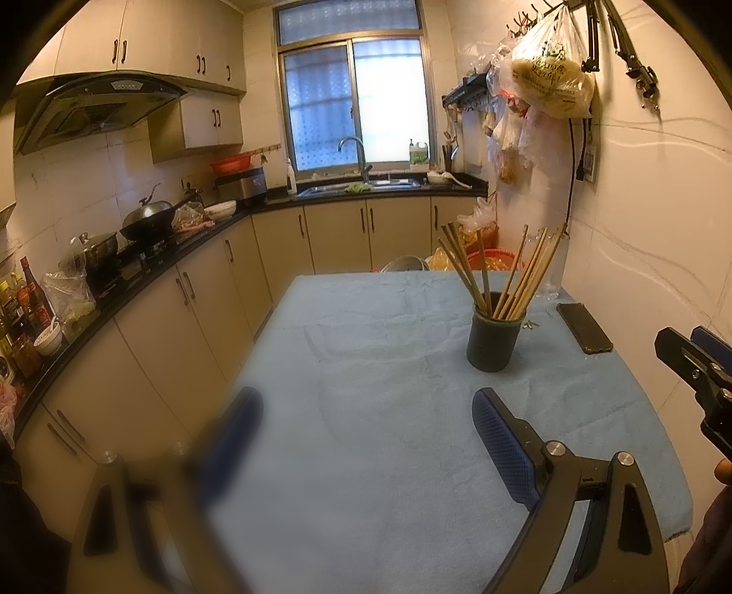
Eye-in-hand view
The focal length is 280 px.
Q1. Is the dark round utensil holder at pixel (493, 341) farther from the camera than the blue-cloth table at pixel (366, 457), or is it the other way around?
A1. The dark round utensil holder

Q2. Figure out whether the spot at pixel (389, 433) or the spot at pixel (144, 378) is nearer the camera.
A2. The spot at pixel (389, 433)

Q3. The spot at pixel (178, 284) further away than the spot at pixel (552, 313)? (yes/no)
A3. Yes

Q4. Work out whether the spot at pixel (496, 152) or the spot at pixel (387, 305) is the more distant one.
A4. The spot at pixel (496, 152)

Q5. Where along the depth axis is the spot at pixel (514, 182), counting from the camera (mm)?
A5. Roughly 1017 millimetres

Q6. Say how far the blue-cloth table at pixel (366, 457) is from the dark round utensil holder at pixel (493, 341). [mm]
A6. Roughly 232 millimetres

